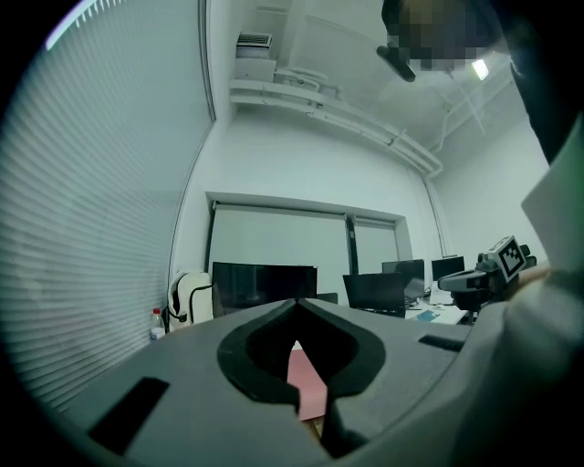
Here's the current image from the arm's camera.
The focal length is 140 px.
Say the depth of point (x=282, y=144).
Roughly 1.33 metres.
Would you say point (x=360, y=179) sits under 1 metre away from the camera? True or false?
False.
Report the depth value at point (x=225, y=148).
Roughly 1.16 metres.
depth from camera for point (x=213, y=189)
Roughly 1.01 metres.
Could you figure out which of point (x=414, y=169) and point (x=316, y=219) is farther away?
Point (x=414, y=169).
